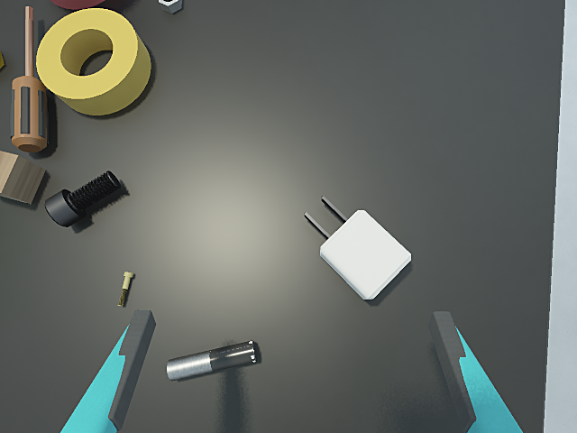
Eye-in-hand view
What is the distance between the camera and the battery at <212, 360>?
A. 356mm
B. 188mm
B. 188mm

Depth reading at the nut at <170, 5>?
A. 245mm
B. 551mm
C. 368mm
A. 245mm

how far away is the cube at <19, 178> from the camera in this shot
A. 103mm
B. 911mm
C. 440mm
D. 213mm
D. 213mm

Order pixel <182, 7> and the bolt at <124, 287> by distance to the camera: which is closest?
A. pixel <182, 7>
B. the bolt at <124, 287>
B. the bolt at <124, 287>

